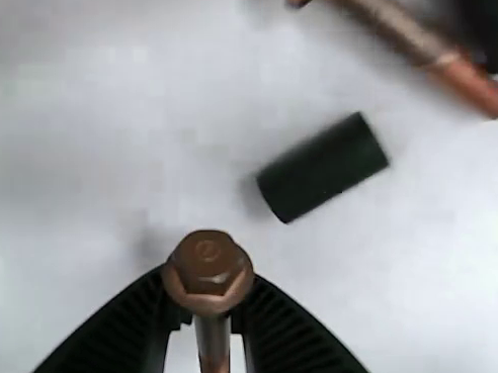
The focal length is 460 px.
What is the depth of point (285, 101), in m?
0.12
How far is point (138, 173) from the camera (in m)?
0.13
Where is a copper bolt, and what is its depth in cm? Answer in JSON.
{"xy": [210, 279], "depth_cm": 10.0}
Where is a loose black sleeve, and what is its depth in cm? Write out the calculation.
Location: (322, 167)
Edges: (264, 200), (376, 136)
Span in pixels = √((376 - 264)² + (200 - 136)²) = 129 px
Real span ≈ 3.5 cm
Depth = focal length · real span / span in pixels = 460 · 3.5 / 129 = 12.5 cm
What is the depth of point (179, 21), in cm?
10.6
